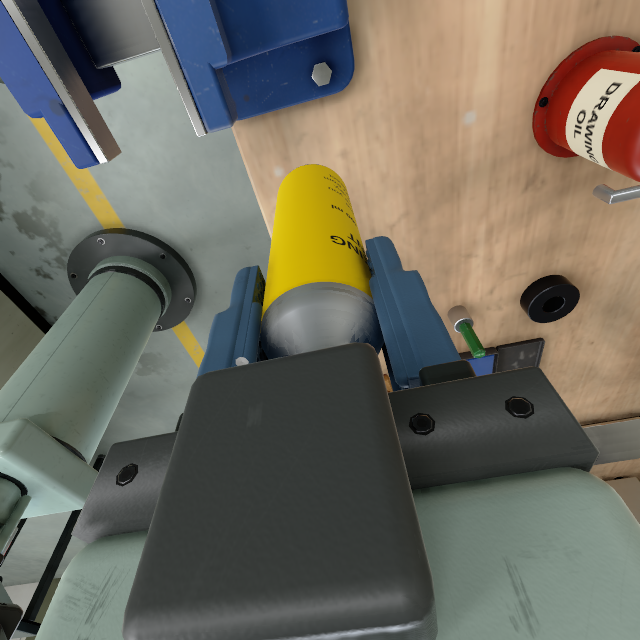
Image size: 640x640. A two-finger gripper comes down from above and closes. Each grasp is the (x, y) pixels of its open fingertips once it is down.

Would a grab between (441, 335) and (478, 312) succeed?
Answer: No

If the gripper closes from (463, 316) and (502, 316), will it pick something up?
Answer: No

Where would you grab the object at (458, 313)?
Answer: [[456, 343], [483, 330]]

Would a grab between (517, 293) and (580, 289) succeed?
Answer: Yes

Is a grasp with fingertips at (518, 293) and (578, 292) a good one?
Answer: Yes

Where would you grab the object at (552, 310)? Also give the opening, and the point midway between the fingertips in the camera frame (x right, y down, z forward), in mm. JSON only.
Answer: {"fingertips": [[517, 315], [577, 275]], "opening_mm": 87, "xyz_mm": [311, -32, 488]}

